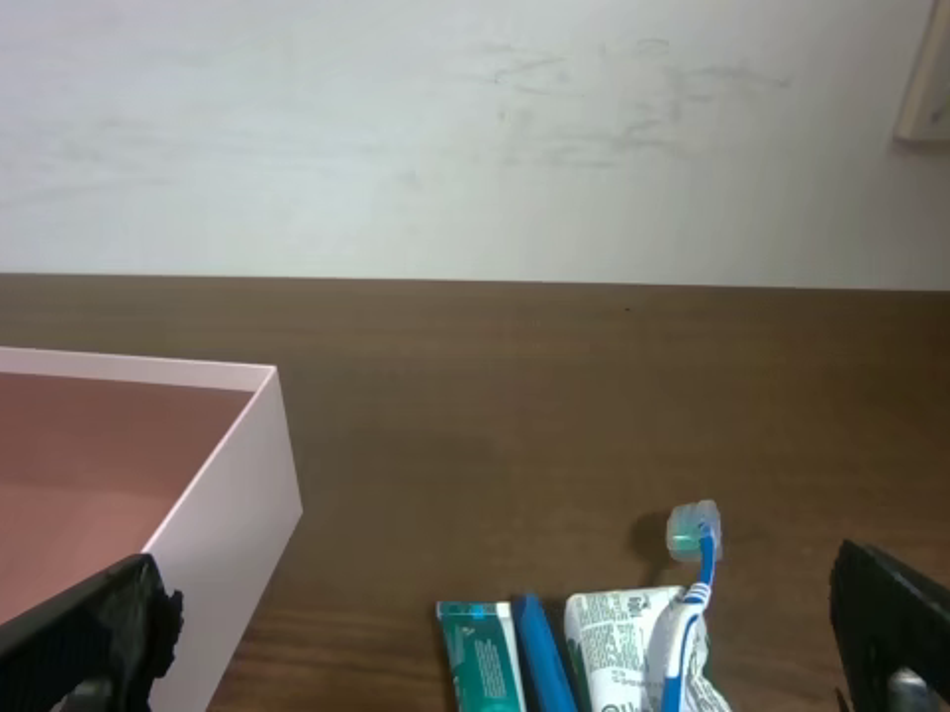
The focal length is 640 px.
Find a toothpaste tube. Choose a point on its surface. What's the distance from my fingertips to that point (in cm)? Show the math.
Where the fingertips would meet: at (472, 589), depth ≈ 9.5 cm
Toothpaste tube: at (475, 623), depth ≈ 27.6 cm
Forward = object depth - fingertip depth = 27.6 - 9.5 = 18.1 cm
Right of the fingertips ≈ 0.1 cm
Down from the fingertips ≈ 8.2 cm
Straight-line distance = √(forward² + right² + down²) = √(18.1² + 0.1² + 8.2²) = 19.9 cm
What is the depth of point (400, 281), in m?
0.63
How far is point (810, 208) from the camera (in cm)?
58.3
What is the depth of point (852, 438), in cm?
41.0
